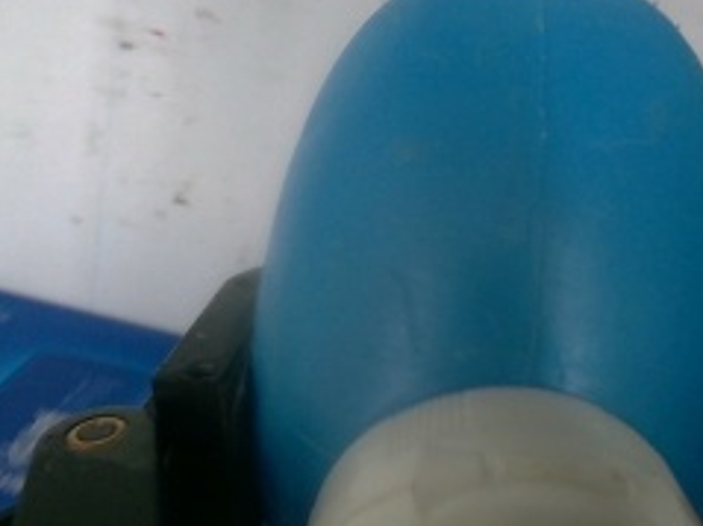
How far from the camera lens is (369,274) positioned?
7.2cm

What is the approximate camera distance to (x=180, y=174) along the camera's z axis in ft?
1.08

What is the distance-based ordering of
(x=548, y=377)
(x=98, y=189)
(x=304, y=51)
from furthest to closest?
(x=98, y=189) → (x=304, y=51) → (x=548, y=377)

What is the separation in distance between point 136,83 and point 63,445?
274 mm

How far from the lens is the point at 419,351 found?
6.9cm

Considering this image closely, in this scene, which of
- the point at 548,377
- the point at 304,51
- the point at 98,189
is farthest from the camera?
the point at 98,189

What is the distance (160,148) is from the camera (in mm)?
325

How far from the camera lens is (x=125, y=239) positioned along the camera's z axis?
34.3cm

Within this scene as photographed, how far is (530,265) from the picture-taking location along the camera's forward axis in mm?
68

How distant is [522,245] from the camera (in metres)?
0.07

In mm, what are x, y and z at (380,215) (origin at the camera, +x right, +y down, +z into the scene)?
(4, -5, 73)

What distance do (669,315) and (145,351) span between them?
12.37 inches

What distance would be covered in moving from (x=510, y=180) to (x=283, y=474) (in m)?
0.04

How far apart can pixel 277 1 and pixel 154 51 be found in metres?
0.06

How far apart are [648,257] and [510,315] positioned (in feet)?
0.06

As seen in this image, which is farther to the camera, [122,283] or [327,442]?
[122,283]

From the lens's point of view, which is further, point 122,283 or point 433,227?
point 122,283

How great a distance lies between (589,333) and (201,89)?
0.914 feet

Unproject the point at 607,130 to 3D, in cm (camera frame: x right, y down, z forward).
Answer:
(3.0, -1.5, 7.2)

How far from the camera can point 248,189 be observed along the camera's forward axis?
12.91 inches

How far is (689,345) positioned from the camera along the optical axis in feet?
0.23

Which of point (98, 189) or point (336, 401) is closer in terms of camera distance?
point (336, 401)

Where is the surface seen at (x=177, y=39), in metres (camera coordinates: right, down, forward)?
(-0.080, -0.104, 0.306)
